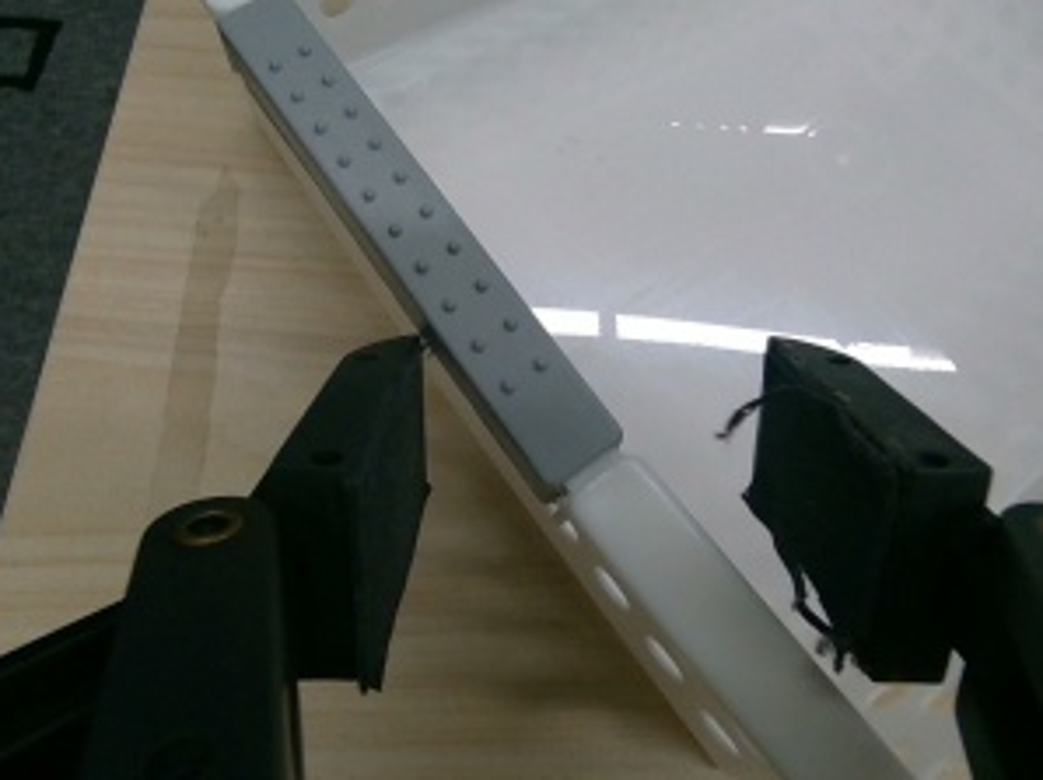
> How wide is the grey studded handle strip at (540, 407), so I know how far to open the claw?
Roughly 1.3 cm.
> Along the viewing direction, how far away is the grey studded handle strip at (540, 407)?
Roughly 9.4 cm.
> From where this photo was taken, how far away is the white perforated basket at (901, 152)?
Roughly 22.8 cm.
